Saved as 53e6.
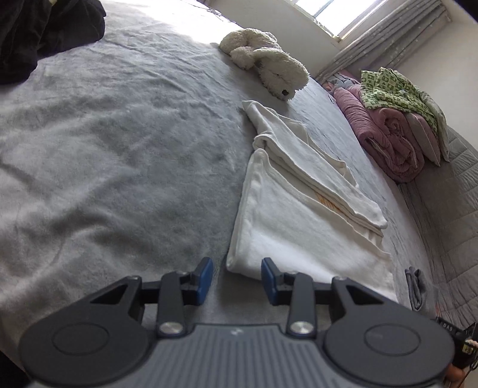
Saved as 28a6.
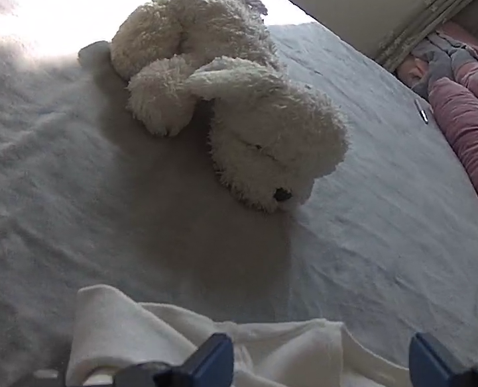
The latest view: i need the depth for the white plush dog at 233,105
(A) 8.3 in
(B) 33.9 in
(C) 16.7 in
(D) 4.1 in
(C)
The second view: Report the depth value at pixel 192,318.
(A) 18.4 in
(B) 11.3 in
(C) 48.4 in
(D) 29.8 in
(B)
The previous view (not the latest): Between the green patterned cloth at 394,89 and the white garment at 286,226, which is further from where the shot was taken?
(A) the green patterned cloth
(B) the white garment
(A)
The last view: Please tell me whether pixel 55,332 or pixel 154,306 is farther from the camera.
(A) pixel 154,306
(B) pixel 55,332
(A)
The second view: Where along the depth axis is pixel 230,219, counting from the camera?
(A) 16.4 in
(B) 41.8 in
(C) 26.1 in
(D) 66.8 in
(A)
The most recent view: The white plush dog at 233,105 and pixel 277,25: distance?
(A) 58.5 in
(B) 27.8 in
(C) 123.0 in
(B)
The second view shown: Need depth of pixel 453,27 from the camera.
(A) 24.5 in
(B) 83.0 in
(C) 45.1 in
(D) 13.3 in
(B)
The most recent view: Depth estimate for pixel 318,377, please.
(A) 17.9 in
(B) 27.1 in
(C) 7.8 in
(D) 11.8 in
(D)
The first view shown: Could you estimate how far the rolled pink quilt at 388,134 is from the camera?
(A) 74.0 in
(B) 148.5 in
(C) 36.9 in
(C)
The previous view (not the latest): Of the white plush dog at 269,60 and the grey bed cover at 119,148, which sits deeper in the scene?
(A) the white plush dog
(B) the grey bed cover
(A)
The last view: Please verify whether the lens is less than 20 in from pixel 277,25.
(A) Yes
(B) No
(B)
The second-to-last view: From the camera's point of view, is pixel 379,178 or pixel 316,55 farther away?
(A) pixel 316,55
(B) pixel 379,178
(A)
